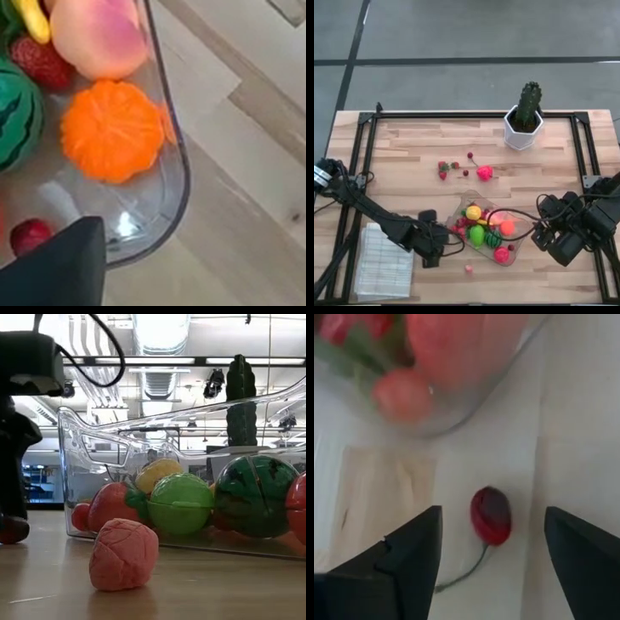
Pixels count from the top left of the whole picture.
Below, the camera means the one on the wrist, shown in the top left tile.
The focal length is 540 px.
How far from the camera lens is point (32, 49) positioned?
0.284 meters

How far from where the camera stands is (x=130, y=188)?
0.991 ft

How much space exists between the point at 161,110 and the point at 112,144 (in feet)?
0.164

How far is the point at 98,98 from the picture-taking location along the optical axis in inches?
10.70

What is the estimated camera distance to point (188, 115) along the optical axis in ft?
1.000

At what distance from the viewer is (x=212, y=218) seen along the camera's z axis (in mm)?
294

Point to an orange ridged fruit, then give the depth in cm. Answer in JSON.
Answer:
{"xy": [114, 128], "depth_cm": 26.8}

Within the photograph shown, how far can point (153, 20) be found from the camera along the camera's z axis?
316 millimetres

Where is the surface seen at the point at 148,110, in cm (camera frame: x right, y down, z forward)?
(-0.1, -2.2, 27.5)

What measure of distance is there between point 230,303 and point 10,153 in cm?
13.6

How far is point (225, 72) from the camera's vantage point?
307 millimetres

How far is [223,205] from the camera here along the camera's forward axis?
0.967 feet

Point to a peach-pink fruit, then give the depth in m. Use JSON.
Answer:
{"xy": [97, 25], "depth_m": 0.272}

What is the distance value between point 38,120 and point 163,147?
0.070 metres

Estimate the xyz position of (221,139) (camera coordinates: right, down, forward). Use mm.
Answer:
(39, -8, 301)

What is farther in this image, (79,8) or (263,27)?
(263,27)

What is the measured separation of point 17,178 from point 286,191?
0.490ft

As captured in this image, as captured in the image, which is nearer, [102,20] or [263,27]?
[102,20]
